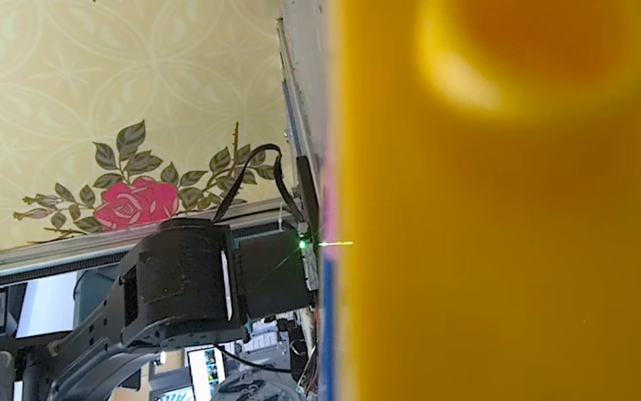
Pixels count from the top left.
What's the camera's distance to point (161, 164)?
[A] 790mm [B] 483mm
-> A
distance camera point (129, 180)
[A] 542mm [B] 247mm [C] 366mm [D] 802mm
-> D
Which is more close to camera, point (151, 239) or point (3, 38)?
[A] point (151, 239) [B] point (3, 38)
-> A
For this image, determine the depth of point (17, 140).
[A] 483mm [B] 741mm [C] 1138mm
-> B
